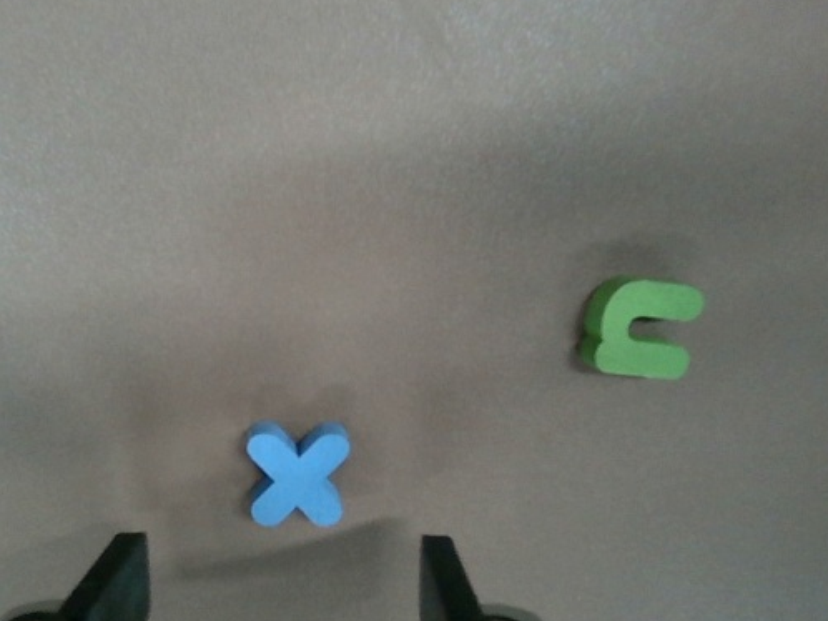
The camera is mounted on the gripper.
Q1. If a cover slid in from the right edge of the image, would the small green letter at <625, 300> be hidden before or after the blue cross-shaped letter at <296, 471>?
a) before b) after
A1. a

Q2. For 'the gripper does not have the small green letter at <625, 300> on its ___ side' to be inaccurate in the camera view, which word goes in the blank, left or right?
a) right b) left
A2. a

